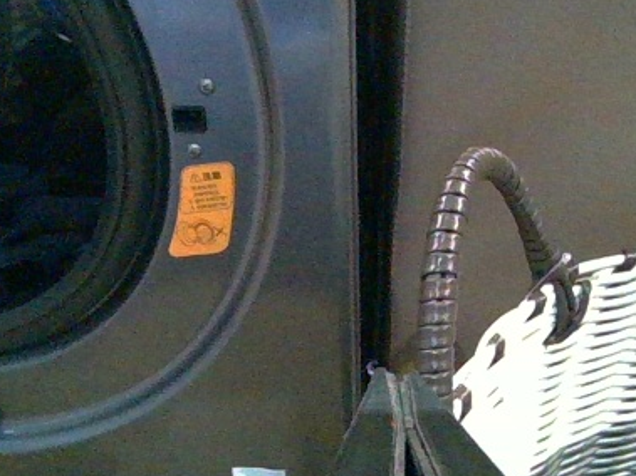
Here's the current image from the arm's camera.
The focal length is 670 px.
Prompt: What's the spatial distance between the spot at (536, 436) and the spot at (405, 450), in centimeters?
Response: 27.8 cm.

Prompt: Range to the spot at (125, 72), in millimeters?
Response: 355 mm.

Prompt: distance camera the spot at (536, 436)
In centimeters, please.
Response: 33.4 cm.

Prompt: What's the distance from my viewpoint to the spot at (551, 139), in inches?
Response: 14.6 in.

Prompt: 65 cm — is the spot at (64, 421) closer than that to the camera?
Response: Yes.

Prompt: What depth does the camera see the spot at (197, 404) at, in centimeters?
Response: 47.2 cm.

